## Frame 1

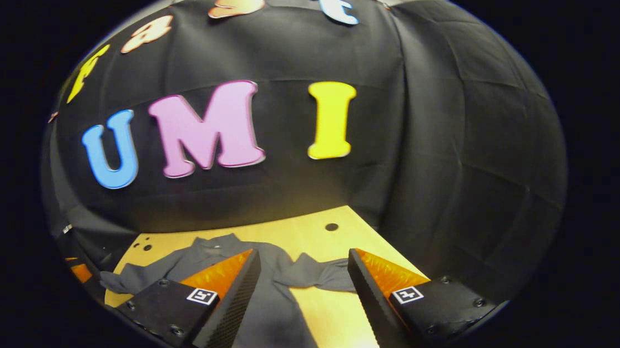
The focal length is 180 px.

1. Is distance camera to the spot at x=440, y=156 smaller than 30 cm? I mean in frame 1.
No.
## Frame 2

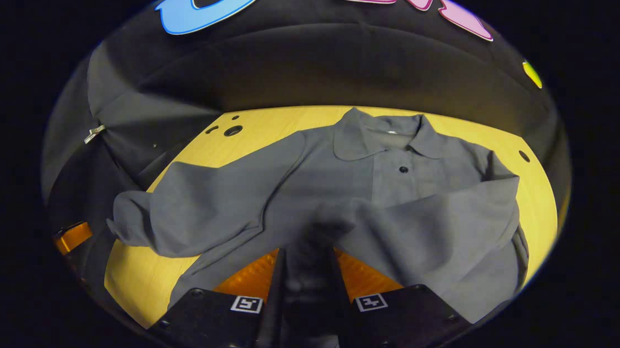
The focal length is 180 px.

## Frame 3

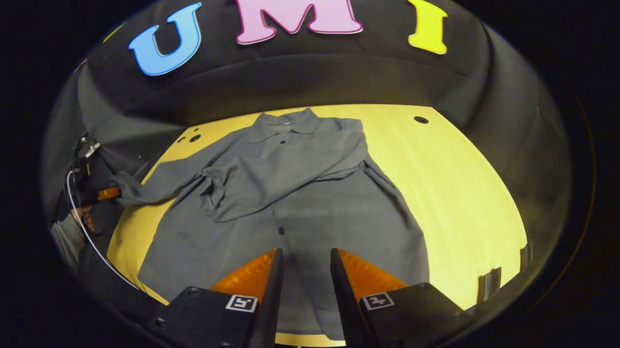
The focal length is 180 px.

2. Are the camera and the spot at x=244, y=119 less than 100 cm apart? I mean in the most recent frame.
Yes.
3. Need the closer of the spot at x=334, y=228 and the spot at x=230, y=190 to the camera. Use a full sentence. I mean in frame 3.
The nearer to the camera, of the spot at x=334, y=228 and the spot at x=230, y=190, is the spot at x=334, y=228.
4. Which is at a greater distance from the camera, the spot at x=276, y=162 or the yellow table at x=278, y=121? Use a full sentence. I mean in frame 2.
Between the spot at x=276, y=162 and the yellow table at x=278, y=121, the greater distance from the camera belongs to the yellow table at x=278, y=121.
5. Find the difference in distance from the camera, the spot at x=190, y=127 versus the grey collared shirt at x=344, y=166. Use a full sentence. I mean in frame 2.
Seen from the camera, the spot at x=190, y=127 lies further off than the grey collared shirt at x=344, y=166 by about 18.6 cm.
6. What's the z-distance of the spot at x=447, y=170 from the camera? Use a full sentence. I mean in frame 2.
In camera coordinates, the spot at x=447, y=170 has a depth of 21.8 cm.
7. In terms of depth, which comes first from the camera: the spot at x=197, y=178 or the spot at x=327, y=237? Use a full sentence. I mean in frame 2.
Looking at the spot at x=197, y=178 and the spot at x=327, y=237, the camera sits closer to the spot at x=327, y=237.
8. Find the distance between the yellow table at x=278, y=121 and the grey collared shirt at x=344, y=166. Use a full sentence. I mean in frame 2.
The 3D distance between the yellow table at x=278, y=121 and the grey collared shirt at x=344, y=166 comes to 22.3 cm.
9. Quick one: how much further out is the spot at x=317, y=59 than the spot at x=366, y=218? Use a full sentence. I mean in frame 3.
The depth gap between the spot at x=366, y=218 and the farther spot at x=317, y=59 is 15.5 cm.
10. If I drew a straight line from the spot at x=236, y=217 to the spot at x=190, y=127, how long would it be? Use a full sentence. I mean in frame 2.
From the spot at x=236, y=217 to the spot at x=190, y=127 it is 43.9 cm.
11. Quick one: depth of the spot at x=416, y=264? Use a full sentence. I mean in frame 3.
The spot at x=416, y=264 has a depth from the camera of 19.4 cm.
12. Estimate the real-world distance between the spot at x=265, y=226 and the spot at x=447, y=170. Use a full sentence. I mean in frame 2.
In the real scene, the spot at x=265, y=226 and the spot at x=447, y=170 are separated by 28.3 cm, point to point.
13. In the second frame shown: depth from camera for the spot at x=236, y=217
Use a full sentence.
The spot at x=236, y=217 sits 20.5 cm from the camera.
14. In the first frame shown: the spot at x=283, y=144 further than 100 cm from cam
No.
